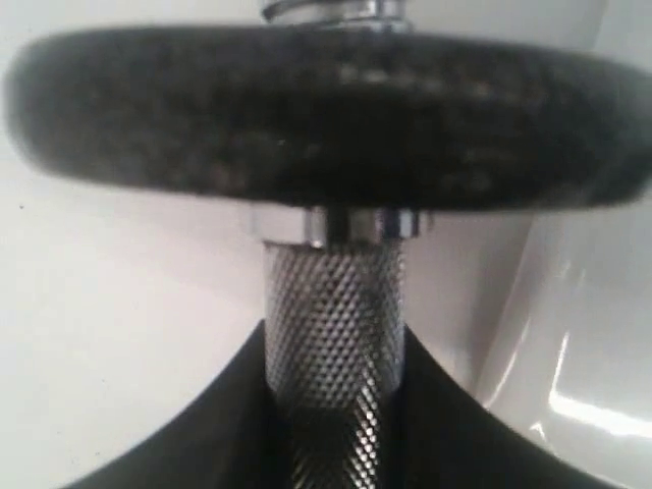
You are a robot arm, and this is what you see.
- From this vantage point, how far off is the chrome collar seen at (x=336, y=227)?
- 8.0 centimeters.
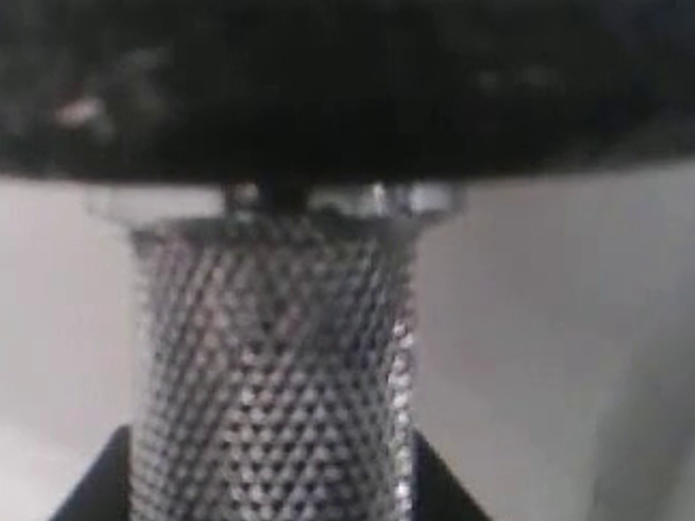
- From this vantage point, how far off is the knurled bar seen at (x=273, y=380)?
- 8.2 centimeters.
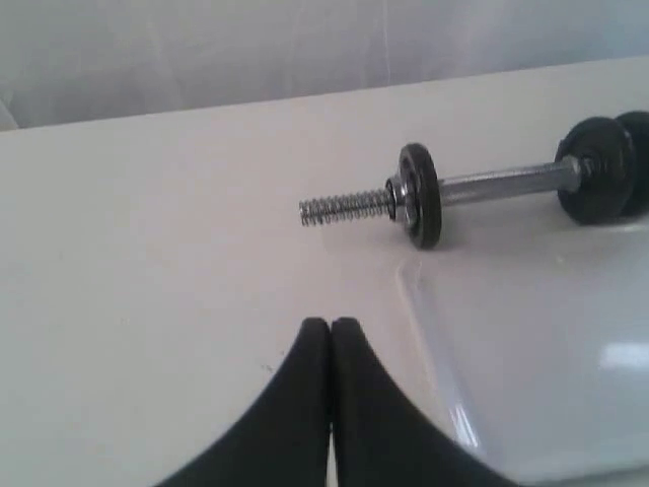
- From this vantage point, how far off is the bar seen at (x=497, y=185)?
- 42.8 centimeters.
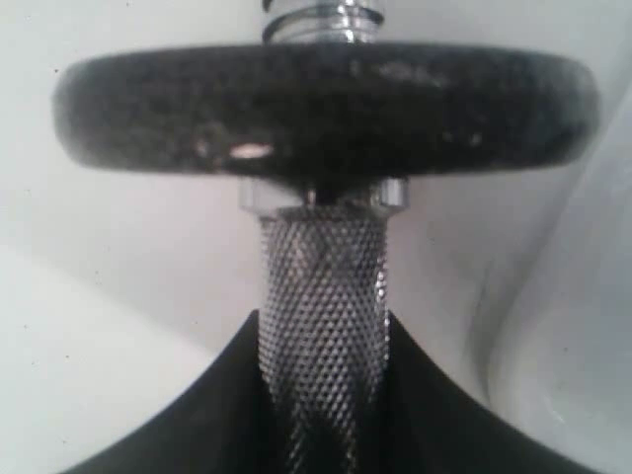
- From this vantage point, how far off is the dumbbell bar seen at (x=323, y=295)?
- 8.4 centimeters.
